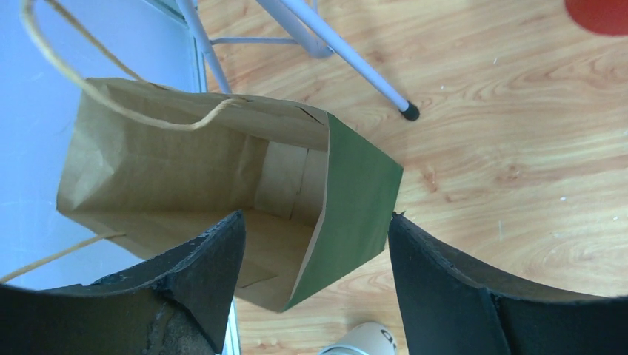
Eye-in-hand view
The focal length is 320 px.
Operator question: is the cup at column 369, row 339 to the gripper's left in this view? Reply YES or NO. NO
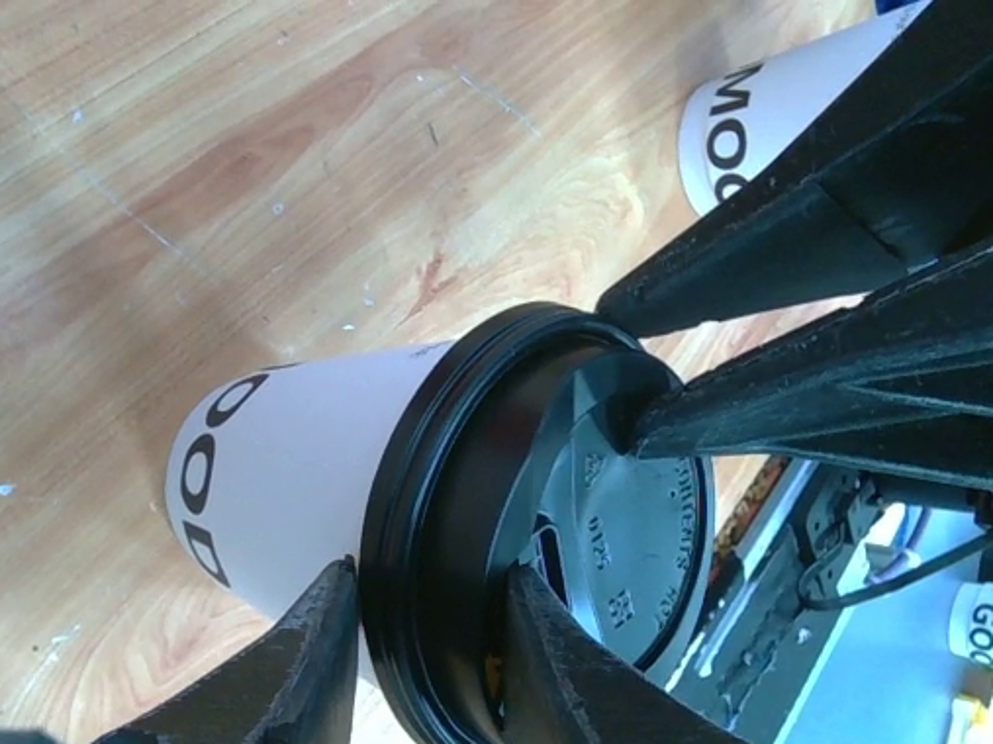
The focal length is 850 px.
Operator question: is the cup at column 758, row 106 to the gripper's left in this view? Reply YES or NO. NO
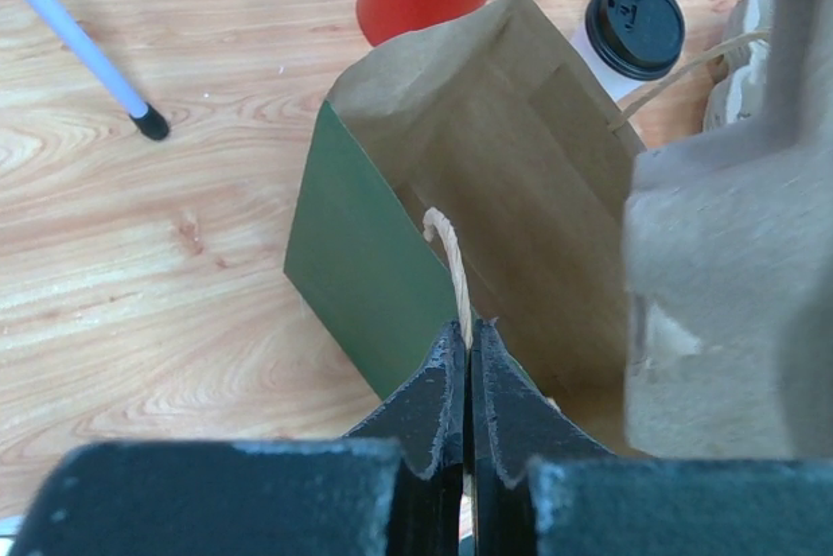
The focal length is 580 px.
Operator question: is the lid at column 637, row 26 to the gripper's left in this view? Reply YES or NO. NO
